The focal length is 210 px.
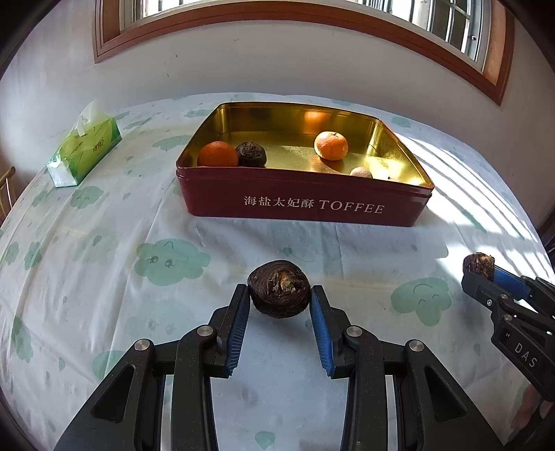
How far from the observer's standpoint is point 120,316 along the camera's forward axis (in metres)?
0.118

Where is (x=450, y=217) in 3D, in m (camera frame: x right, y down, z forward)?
(0.222, -0.023, 0.209)

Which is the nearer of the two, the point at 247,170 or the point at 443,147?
the point at 247,170

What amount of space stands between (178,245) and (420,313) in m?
0.205

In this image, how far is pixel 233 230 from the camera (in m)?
0.175

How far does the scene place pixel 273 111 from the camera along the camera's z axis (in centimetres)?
26.8

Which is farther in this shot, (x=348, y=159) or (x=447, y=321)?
(x=348, y=159)

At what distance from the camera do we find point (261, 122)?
0.281 metres

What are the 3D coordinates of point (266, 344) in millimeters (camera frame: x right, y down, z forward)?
(-7, 68, 121)

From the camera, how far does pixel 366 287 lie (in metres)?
0.149

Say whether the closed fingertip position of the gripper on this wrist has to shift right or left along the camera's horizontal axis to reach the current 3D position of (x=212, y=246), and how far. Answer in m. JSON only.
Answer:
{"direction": "left", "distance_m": 0.052}

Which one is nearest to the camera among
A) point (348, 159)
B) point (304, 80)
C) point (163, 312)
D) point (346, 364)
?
point (346, 364)

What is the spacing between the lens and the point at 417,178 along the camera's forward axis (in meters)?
0.185

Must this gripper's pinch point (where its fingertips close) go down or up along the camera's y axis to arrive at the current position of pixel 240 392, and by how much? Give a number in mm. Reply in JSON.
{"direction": "down", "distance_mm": 59}

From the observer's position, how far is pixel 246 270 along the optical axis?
0.502ft

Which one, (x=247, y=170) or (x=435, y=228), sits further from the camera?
(x=435, y=228)

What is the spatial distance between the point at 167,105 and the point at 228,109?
0.278m

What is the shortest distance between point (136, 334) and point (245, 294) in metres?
0.090

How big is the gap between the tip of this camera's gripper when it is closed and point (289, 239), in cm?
5.3

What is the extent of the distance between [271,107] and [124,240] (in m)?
0.250

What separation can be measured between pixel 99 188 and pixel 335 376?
317 millimetres

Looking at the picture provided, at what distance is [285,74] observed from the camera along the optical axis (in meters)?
0.487

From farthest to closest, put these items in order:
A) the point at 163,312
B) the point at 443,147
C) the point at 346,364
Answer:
the point at 443,147, the point at 163,312, the point at 346,364

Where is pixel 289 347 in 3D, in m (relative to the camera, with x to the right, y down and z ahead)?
(0.007, 0.071, 0.120)

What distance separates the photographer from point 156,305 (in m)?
0.128

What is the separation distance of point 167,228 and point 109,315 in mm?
92

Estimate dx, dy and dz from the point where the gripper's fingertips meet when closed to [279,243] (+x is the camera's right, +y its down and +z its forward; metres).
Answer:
(0.001, -0.027, 0.039)
